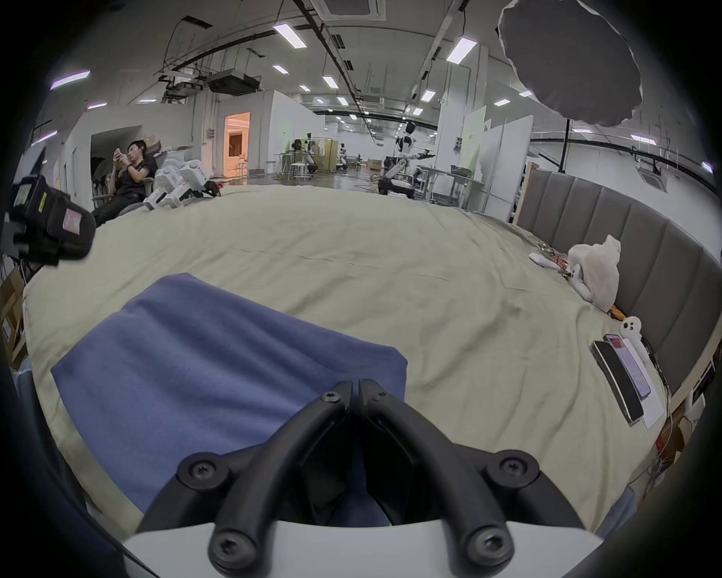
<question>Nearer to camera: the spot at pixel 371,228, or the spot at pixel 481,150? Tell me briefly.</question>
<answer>The spot at pixel 371,228 sits closer.</answer>
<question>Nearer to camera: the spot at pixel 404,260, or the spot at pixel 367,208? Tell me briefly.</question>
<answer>The spot at pixel 404,260 sits closer.</answer>
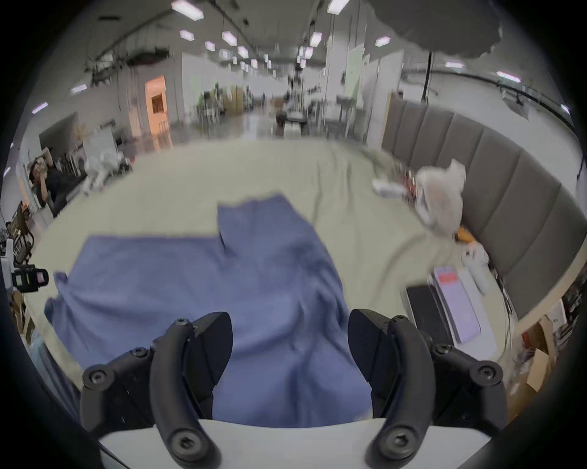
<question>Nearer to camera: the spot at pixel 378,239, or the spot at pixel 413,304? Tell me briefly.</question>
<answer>The spot at pixel 413,304 sits closer.</answer>
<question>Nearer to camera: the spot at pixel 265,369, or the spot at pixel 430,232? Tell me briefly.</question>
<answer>The spot at pixel 265,369 sits closer.</answer>
